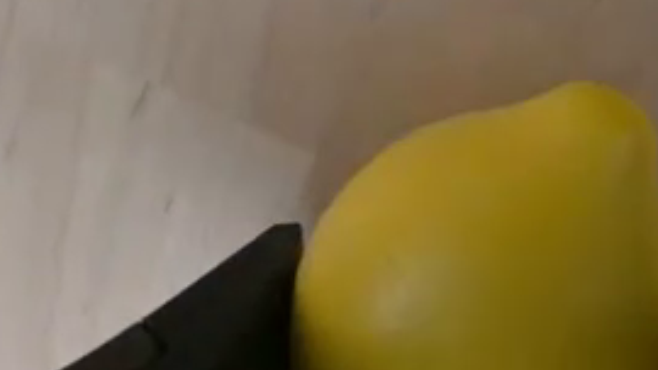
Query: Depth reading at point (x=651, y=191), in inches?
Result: ~3.1 inches.
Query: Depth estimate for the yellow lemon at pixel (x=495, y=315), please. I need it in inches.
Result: ~3.0 inches.
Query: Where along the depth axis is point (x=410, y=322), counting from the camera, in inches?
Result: ~3.0 inches.
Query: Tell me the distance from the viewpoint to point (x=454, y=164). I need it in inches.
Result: ~3.2 inches.
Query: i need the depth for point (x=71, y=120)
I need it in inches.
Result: ~4.3 inches.
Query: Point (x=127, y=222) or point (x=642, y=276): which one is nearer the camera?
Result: Point (x=642, y=276).
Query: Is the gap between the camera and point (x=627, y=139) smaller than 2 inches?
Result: Nope.
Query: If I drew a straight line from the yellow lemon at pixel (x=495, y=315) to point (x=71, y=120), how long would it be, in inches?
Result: ~2.5 inches.
